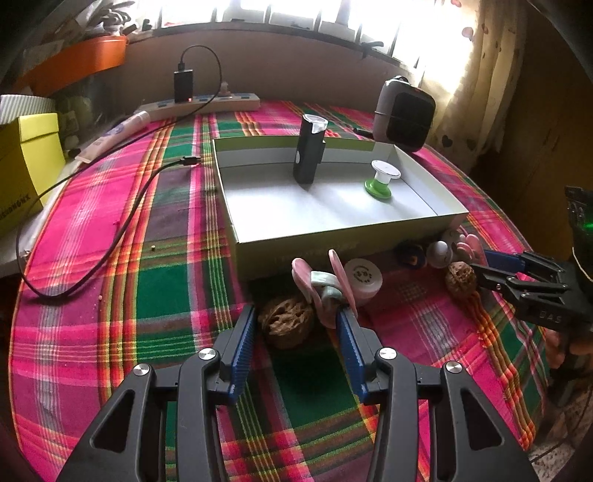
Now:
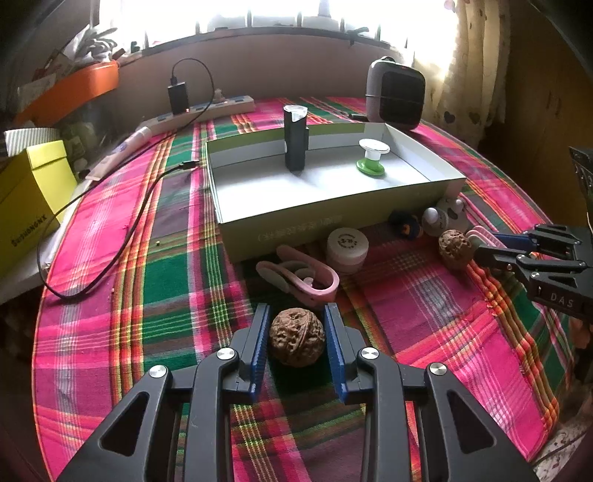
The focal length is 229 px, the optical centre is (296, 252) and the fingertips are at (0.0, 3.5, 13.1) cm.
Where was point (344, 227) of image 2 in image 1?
[360, 257]
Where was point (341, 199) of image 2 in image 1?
[359, 228]
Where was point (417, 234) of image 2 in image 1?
[422, 265]
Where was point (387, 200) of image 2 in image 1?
[398, 230]
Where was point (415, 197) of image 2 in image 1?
[423, 229]
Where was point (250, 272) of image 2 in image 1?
[259, 294]
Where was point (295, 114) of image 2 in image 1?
[316, 125]
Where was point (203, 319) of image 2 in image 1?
[208, 343]
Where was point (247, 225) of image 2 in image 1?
[266, 246]
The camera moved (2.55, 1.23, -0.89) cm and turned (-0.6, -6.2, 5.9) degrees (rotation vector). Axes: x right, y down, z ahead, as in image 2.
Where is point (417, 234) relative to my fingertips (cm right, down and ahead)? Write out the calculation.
Match in image 1: (422, 265)
Lens distortion: too large to triangulate
Estimated depth ~ 16.4 cm
Right of the camera ~ 9.6 cm
Down from the camera ~ -1.4 cm
Offset = (right, down, depth) - fingertips = (9.6, -1.4, 16.4) - (0.0, 3.5, 13.1) = (9.6, -4.9, 3.3) cm
Between the fingers? no
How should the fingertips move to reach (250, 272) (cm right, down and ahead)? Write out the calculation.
Match in image 1: (259, 294)
Lens distortion: small
Without the rotation = (259, 294) rotated by (0.6, 6.2, -5.9) degrees = (288, 293)
Parallax in x = 288 - 250 = 38 px
Pixels from centre = 288 - 296 = -8 px
Depth = (focal length * move right - pixels from centre * move ahead) / parallax = (229 * 2.55 - (-8) * (-0.89)) / 38 = (583.95 - 7.12) / 38 = 576.83 / 38 = 15.2 cm
Right of the camera = (x - centre x) * depth / focal length = (250 - 296) * 15.2 / 229 = -3.1 cm
Down from the camera = (y - centre y) * depth / focal length = (272 - 252) * 15.2 / 229 = 1.3 cm
Offset = (right, down, depth) - fingertips = (-3.1, 1.3, 15.2) - (0.0, 3.5, 13.1) = (-3.1, -2.2, 2.1) cm
Between the fingers? no
